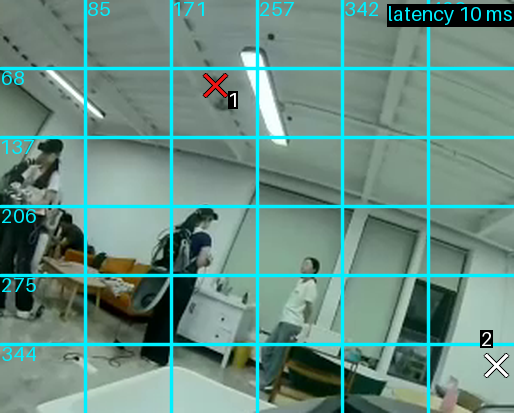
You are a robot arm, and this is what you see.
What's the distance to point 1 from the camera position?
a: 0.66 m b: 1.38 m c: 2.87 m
c: 2.87 m
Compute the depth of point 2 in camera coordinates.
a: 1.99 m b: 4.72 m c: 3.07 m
a: 1.99 m
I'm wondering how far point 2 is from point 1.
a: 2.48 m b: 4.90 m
b: 4.90 m
